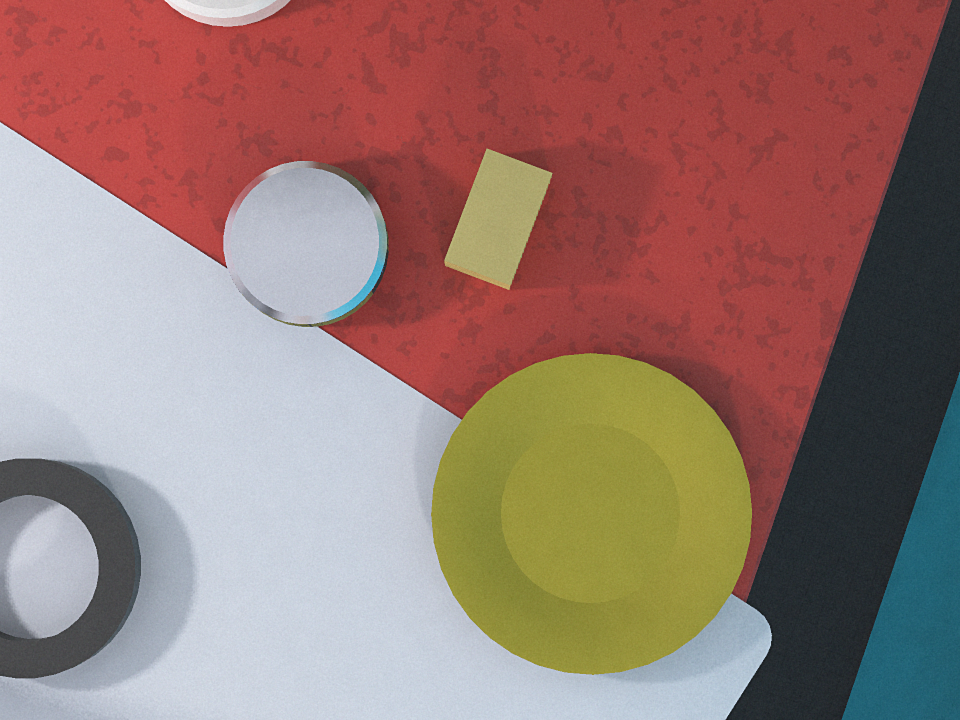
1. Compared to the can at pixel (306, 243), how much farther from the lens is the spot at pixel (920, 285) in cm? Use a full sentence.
The distance from the camera to the spot at pixel (920, 285) minus the distance to the can at pixel (306, 243) comes out to 89 cm.
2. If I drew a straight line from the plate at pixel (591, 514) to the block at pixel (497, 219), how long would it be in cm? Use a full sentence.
The actual distance between the plate at pixel (591, 514) and the block at pixel (497, 219) is close to 16 cm.
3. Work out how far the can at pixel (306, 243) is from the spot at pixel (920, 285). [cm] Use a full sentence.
Going straight from the can at pixel (306, 243) to the spot at pixel (920, 285) covers 100 cm.
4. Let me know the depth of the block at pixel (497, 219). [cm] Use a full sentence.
The block at pixel (497, 219) appears at a camera distance of 139 cm.
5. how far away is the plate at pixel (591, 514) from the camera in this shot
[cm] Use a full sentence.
Relative to the camera, the plate at pixel (591, 514) sits at a depth of 142 cm.
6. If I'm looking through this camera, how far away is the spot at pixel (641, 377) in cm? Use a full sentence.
The range from the camera to the spot at pixel (641, 377) is 141 cm.
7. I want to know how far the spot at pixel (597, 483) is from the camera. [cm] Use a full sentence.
In this image, the depth of the spot at pixel (597, 483) is roughly 142 cm.
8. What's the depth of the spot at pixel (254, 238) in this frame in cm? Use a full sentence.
Along the camera's viewing axis, the spot at pixel (254, 238) is 139 cm out.
